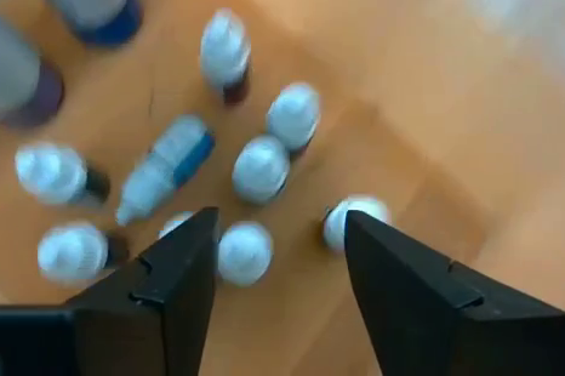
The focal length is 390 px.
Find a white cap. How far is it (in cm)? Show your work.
Position in the image: (246, 240)
Endpoints: (245, 222), (245, 285)
Span in the image = 285 - 222 = 63 px
True span ~ 2.1 cm
Depth = focal length * true span / span in the image = 390 * 2.1 / 63 = 13.0 cm
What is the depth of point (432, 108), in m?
0.17
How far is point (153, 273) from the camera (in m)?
0.07
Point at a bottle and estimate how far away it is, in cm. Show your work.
Position in the image: (61, 180)
Endpoints: (60, 202), (64, 146)
Span in the image = sqrt((64 - 60)**2 + (202 - 146)**2) = 56 px
True span ~ 1.9 cm
Depth = focal length * true span / span in the image = 390 * 1.9 / 56 = 13.2 cm
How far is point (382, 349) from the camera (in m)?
0.09
